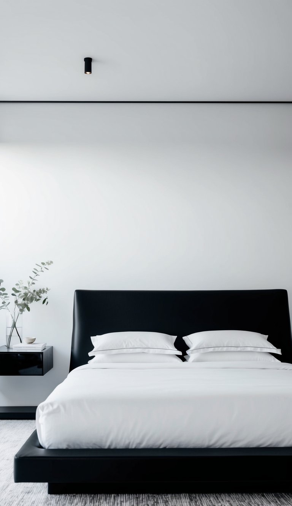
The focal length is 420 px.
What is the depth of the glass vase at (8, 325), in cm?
368.6
